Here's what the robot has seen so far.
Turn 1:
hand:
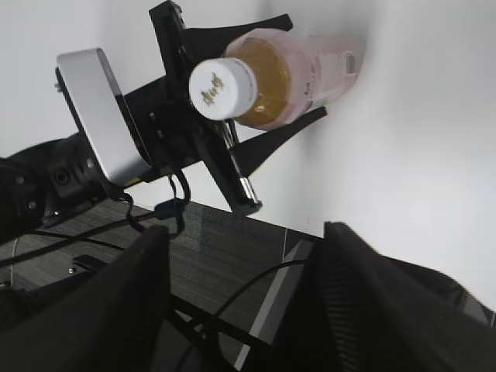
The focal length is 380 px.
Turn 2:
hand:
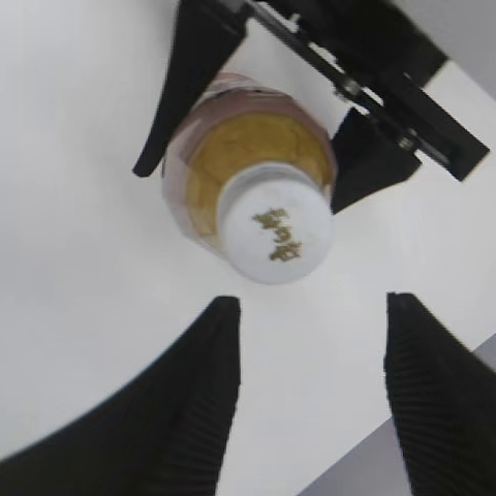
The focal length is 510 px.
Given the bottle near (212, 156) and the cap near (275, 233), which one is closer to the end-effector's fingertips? the cap
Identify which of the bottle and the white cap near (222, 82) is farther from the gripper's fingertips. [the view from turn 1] the bottle
